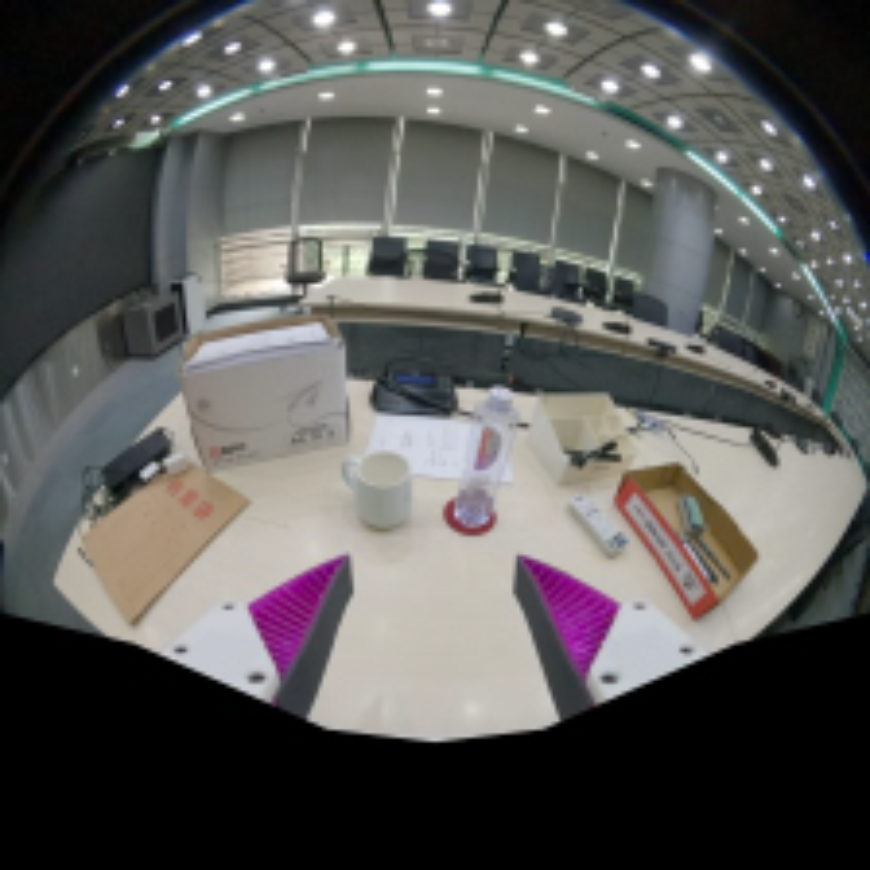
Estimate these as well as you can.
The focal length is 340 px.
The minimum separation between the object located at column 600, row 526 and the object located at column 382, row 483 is 29.4 centimeters.
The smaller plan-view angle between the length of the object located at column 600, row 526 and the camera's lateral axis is 63°.
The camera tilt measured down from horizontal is 35°.
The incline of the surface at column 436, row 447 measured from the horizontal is 0°.
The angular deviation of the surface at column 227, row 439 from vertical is 0°.
